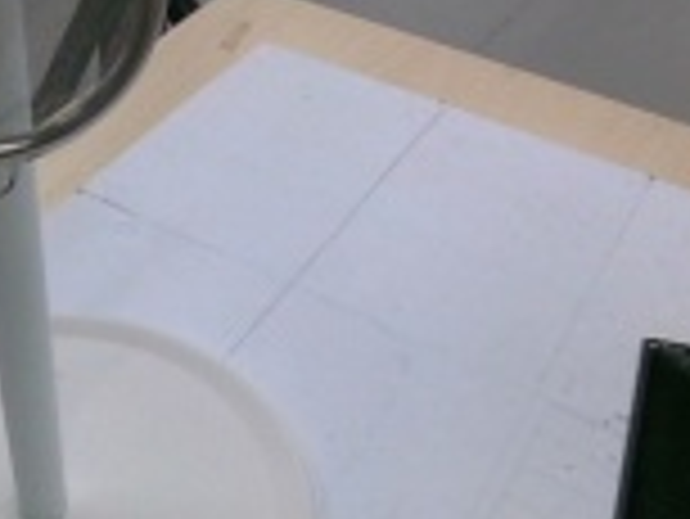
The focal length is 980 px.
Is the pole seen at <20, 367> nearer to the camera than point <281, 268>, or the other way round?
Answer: Comparing how far point <281, 268> and the pole seen at <20, 367> are from the camera, the nearer is the pole seen at <20, 367>.
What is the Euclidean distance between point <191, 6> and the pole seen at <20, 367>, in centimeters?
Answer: The distance from point <191, 6> to the pole seen at <20, 367> is 119.3 centimeters.
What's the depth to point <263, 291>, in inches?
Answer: In this image, the depth of point <263, 291> is roughly 19.1 inches.
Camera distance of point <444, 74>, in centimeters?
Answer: Along the camera's viewing axis, point <444, 74> is 68.0 centimeters out.
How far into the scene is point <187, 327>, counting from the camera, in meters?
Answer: Point <187, 327> is at a depth of 0.458 meters.
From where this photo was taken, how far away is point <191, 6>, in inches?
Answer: From the viewpoint of this photo, point <191, 6> is 55.9 inches away.
